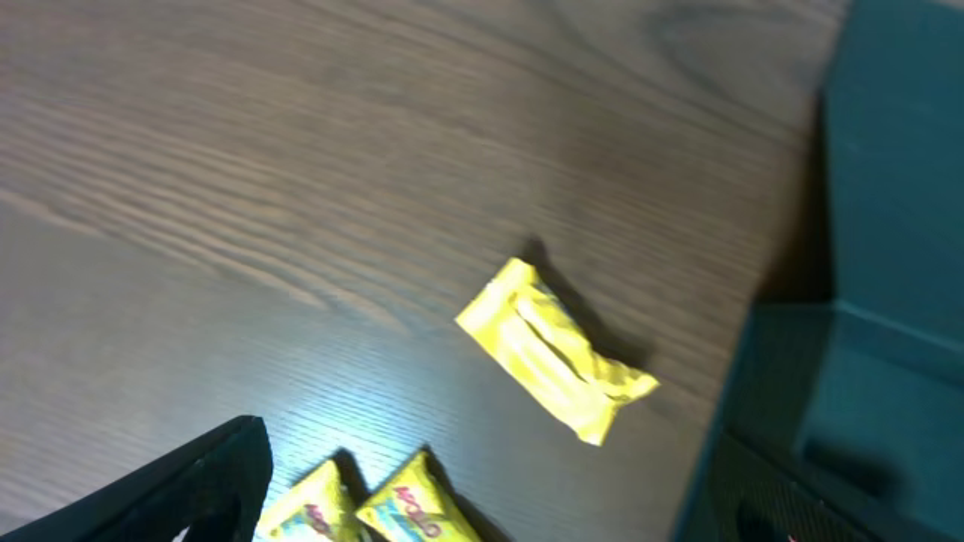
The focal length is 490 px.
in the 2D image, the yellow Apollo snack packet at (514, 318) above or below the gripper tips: Above.
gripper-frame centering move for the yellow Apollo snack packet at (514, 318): Right: 17 millimetres, down: 80 millimetres.
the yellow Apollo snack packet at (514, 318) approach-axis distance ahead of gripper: 177 millimetres.
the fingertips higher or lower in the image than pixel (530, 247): Lower.
